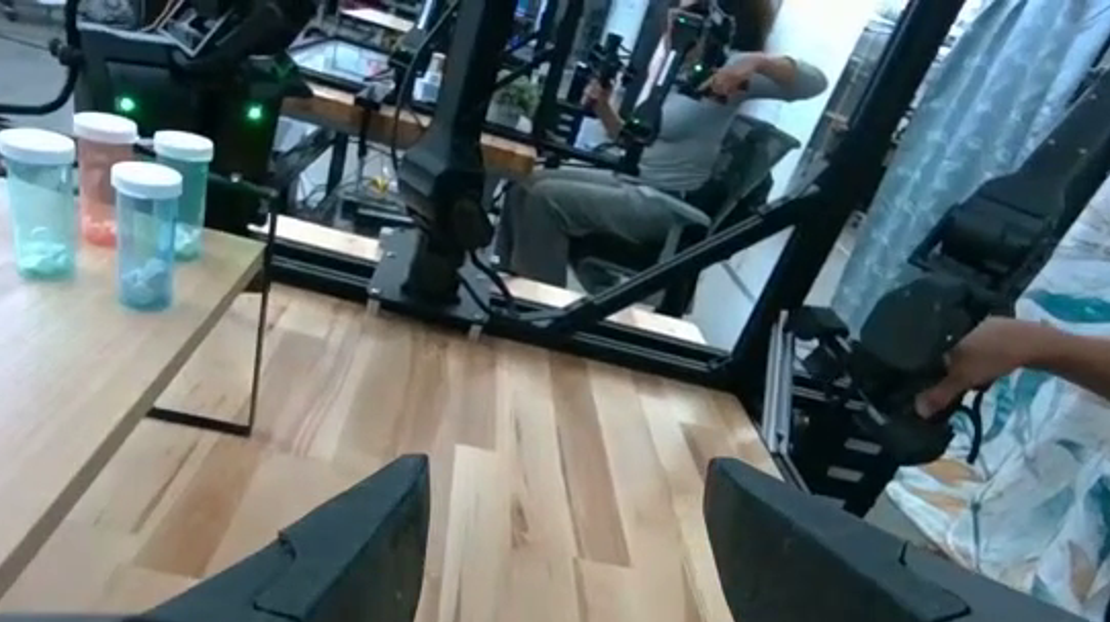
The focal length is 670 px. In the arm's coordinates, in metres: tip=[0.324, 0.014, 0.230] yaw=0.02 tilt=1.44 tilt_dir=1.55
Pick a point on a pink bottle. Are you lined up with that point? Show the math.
Pink bottle: at (103, 131)
Spot straight below the gripper: below the picture
Offset right in the picture: about -0.209 m
Offset up in the picture: about 0.242 m
Picture right, in the arm's axes = (cos(yaw), sin(yaw)) = (cos(0.02), sin(0.02)) = (1.000, 0.020)
Picture up, in the arm's axes = (-sin(yaw), cos(yaw)) = (-0.020, 1.000)
Move = offset right * picture right + offset up * picture up = -0.209 * (1.000, 0.020) + 0.242 * (-0.020, 1.000) = (-0.214, 0.238) m
Target = tip + move = (0.324, 0.014) + (-0.214, 0.238) = (0.110, 0.252) m
Length of the move = sqrt((-0.214)^2 + 0.238^2) = 0.320 m
Lined up (within 0.02 m)? 0.320 >= 0.02, so no
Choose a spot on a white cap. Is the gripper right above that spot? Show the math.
White cap: at (27, 144)
Spot straight below the gripper: below the picture
Offset right in the picture: about -0.217 m
Offset up in the picture: about 0.200 m
Picture right, in the arm's axes = (cos(yaw), sin(yaw)) = (cos(0.02), sin(0.02)) = (1.000, 0.020)
Picture up, in the arm's axes = (-sin(yaw), cos(yaw)) = (-0.020, 1.000)
Move = offset right * picture right + offset up * picture up = -0.217 * (1.000, 0.020) + 0.200 * (-0.020, 1.000) = (-0.221, 0.196) m
Target = tip + move = (0.324, 0.014) + (-0.221, 0.196) = (0.103, 0.210) m
Length of the move = sqrt((-0.221)^2 + 0.196^2) = 0.295 m
Lined up (within 0.02 m)? 0.295 >= 0.02, so no
